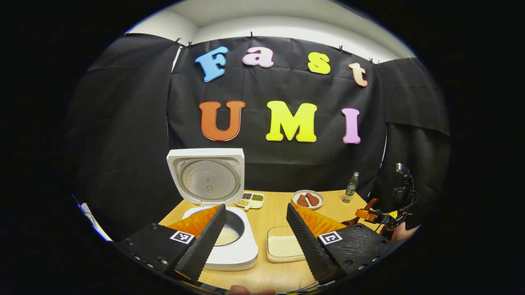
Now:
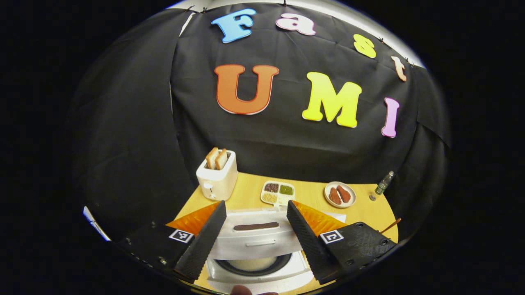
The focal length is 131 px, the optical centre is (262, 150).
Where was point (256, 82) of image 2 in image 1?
[229, 115]
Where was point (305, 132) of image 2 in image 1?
[271, 151]
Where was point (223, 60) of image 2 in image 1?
[205, 97]
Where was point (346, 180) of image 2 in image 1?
[317, 188]
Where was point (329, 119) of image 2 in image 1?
[289, 138]
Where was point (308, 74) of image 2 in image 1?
[268, 104]
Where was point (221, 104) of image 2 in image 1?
[204, 134]
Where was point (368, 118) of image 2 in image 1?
[328, 131]
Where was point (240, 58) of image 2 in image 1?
[217, 95]
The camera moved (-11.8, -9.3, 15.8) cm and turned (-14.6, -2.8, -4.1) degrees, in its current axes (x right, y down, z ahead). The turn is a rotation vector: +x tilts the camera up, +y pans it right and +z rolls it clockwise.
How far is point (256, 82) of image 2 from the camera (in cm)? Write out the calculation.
Match in image 1: (229, 115)
Lens distortion: too large to triangulate
Estimated depth ≈ 52.7 cm
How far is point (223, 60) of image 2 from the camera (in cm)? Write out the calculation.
Match in image 1: (205, 97)
Lens distortion: too large to triangulate
Estimated depth ≈ 46.5 cm
